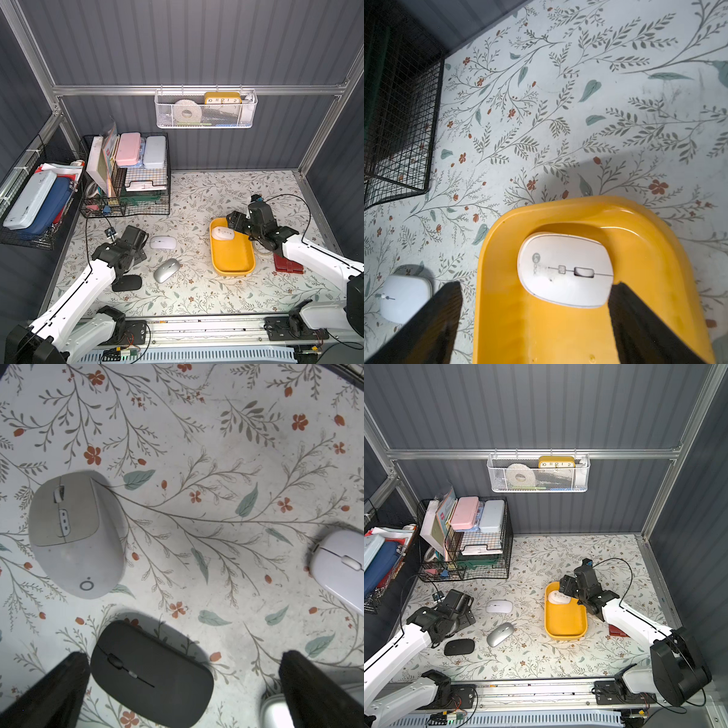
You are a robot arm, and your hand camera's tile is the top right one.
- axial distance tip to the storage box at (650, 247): 0.075m
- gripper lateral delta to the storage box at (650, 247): right by 0.099m
